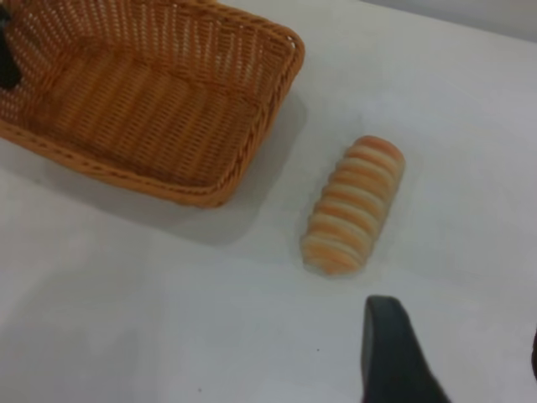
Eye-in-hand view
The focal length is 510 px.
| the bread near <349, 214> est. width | 0.060 metres |
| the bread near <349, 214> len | 0.141 metres |
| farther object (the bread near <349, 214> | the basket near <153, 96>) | the basket |
